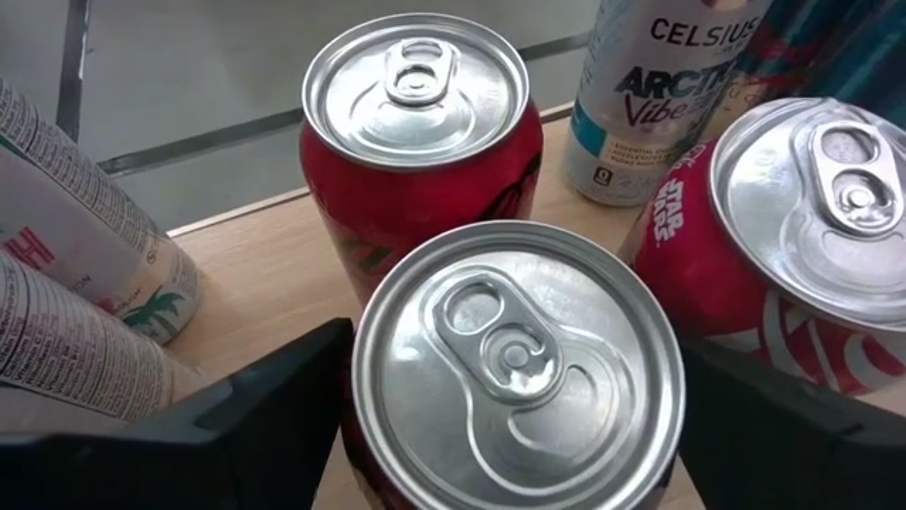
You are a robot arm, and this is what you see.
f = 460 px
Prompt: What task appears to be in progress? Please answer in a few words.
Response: Picking up or placing a can

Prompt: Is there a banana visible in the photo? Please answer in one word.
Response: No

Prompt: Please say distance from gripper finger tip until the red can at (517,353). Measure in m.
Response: about 0.036 m

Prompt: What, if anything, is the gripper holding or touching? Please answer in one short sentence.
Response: The gripper appears to be holding a drink can between its two black fingers.

